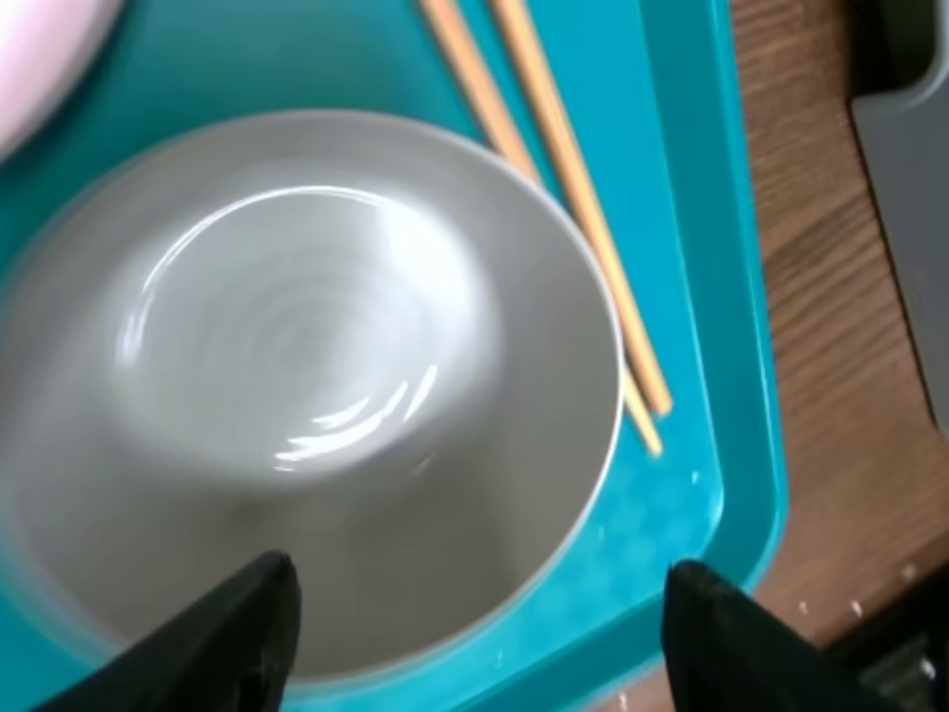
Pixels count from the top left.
* **wrist cam up-down from the gripper's centerline to the teal tray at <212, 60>:** up: 2.7 inches
* **end effector lateral offset to the bowl at <299, 364>:** left: 1.8 inches
* **the teal tray horizontal offset from tool tip:** left: 2.3 inches
* **end effector to the bowl at <299, 364> axial:** 2.8 inches
